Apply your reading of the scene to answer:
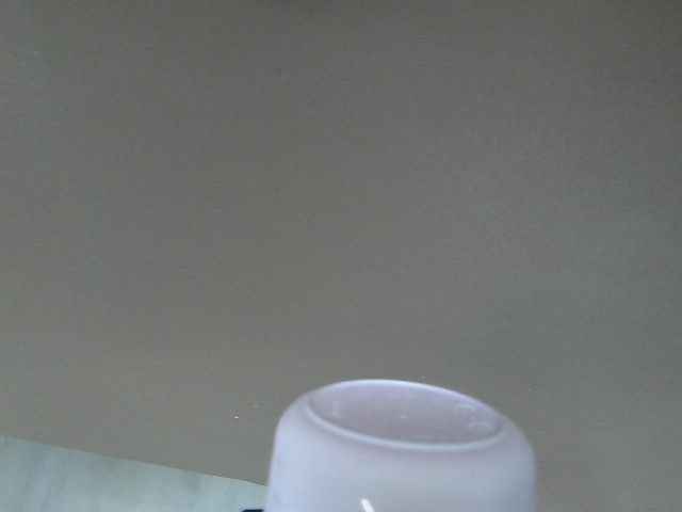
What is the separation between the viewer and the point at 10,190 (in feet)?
0.67

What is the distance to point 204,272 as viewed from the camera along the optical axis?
24.1 centimetres

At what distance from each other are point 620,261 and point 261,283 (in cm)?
15.8

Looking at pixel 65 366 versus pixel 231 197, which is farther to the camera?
pixel 65 366

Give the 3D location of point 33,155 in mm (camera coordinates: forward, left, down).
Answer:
(184, 114, -39)

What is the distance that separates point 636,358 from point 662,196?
0.13 m

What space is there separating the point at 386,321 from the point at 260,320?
0.230 ft

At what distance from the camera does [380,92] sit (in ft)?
0.48

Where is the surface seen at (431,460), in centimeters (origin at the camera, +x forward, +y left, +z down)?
(14.6, -2.6, 5.9)

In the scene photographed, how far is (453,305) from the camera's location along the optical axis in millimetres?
242

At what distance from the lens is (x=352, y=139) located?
16.2 cm

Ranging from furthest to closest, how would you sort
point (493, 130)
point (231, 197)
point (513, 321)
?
point (513, 321) > point (231, 197) > point (493, 130)

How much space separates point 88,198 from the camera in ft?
0.66

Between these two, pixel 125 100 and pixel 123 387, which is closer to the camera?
pixel 125 100

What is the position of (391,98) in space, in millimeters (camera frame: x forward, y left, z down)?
(148, -15, -48)

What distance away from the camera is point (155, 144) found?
173 millimetres

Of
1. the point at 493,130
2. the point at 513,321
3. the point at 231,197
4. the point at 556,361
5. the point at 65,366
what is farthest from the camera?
the point at 65,366

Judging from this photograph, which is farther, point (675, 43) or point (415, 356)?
point (415, 356)

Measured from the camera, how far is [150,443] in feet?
1.76

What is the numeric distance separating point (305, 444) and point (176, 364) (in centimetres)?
22.5

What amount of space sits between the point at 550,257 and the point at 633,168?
53 millimetres

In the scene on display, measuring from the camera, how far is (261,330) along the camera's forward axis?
11.24 inches

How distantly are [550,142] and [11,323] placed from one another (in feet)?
1.08
